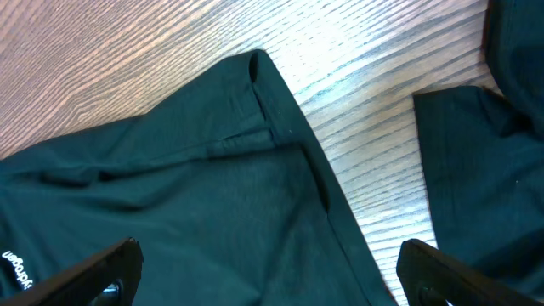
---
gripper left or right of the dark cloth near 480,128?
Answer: Left.
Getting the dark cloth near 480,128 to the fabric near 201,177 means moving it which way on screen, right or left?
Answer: Left.
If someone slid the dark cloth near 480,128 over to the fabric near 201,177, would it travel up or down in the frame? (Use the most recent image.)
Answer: Down.
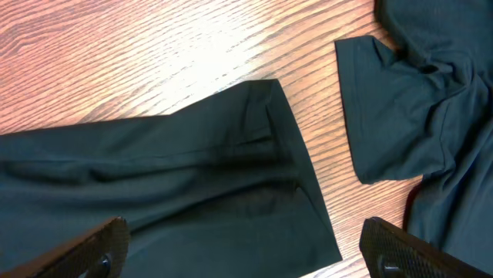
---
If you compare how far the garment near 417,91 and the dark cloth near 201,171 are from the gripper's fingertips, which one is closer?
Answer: The dark cloth.
